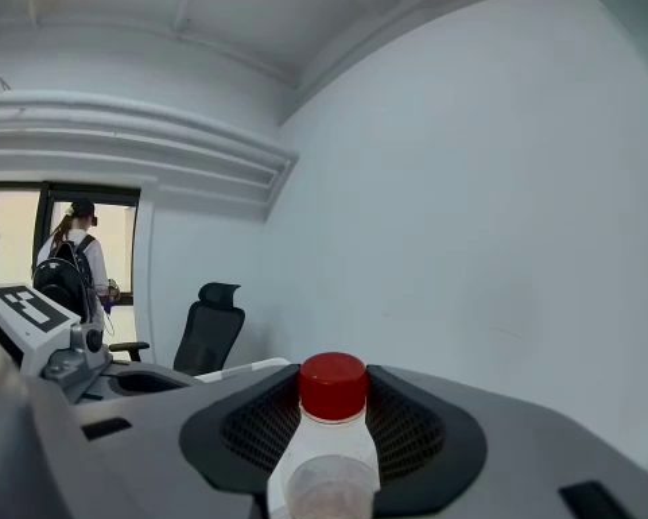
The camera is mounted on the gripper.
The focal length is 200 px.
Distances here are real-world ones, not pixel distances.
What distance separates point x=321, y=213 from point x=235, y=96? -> 143.0 centimetres
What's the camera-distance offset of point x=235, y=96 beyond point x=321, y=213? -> 27.3 centimetres
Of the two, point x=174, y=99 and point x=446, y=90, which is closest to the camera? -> point x=446, y=90
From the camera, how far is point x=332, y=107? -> 116.2 centimetres
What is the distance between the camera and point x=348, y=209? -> 102.0 centimetres
